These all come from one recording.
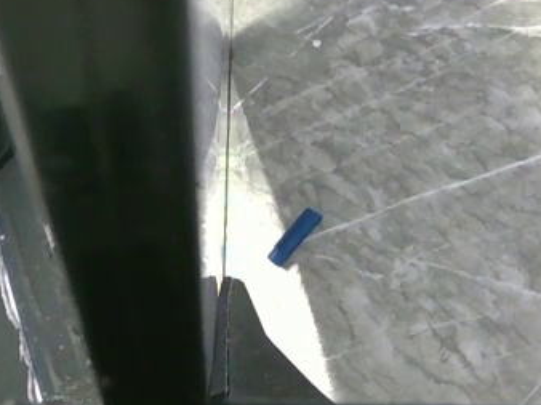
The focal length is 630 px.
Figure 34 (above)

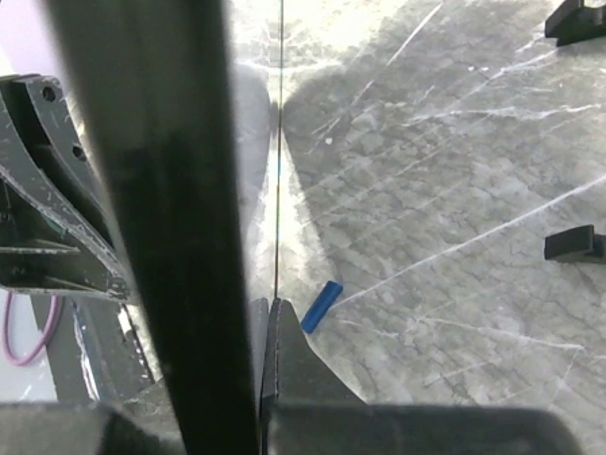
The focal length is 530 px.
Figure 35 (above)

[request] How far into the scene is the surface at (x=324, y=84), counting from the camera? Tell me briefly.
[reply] That's 47.2 centimeters.
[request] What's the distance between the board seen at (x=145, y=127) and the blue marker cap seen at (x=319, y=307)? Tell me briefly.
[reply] Straight line: 33.7 centimeters.
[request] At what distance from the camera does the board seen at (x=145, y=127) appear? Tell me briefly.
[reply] Roughly 4.9 centimeters from the viewpoint.
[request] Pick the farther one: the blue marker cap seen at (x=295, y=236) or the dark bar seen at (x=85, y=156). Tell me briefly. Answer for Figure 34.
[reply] It's the blue marker cap.
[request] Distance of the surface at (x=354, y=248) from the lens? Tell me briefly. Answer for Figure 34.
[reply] That's 37.4 centimeters.
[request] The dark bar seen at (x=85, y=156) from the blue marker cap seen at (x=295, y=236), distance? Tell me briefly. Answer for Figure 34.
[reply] About 34.8 centimeters.
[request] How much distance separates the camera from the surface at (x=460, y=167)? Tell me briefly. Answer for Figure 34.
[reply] Roughly 36.0 centimeters.
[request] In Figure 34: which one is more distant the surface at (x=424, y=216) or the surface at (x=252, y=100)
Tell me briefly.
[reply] the surface at (x=252, y=100)
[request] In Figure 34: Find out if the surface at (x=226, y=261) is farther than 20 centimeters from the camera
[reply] Yes
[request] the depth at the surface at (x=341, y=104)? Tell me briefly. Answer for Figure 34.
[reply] Close to 41.5 centimeters.
